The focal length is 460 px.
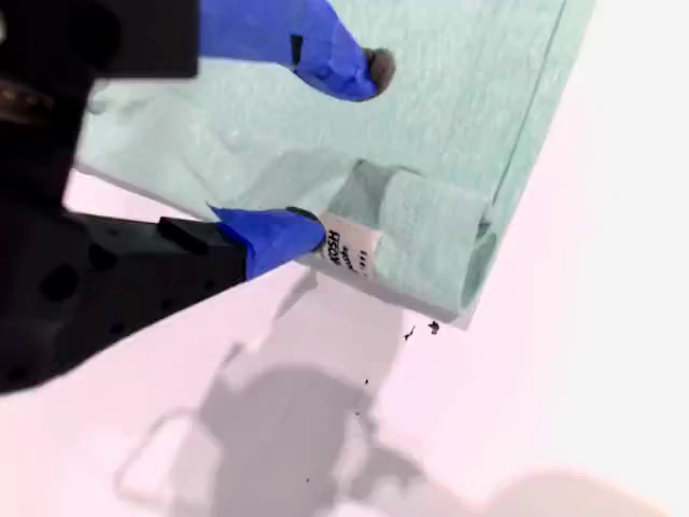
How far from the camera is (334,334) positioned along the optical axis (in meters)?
0.141

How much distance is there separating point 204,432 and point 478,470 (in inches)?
3.46

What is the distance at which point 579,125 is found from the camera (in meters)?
0.128

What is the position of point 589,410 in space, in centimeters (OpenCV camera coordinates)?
(5.3, 4.3, 11.4)

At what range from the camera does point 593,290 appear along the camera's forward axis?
11.6 cm

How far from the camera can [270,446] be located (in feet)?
0.469

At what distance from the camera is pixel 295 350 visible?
0.476 ft

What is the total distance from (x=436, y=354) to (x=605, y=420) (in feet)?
0.140

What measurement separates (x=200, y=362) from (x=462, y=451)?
0.090m

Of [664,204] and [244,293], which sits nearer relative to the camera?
[664,204]

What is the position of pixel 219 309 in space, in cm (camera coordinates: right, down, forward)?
(-5.2, 2.3, 16.1)

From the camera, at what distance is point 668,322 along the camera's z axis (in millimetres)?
110

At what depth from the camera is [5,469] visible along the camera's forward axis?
185mm

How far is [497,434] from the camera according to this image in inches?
4.72

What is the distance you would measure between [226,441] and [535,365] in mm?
99

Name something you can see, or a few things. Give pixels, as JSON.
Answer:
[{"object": "white label", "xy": [350, 251]}]
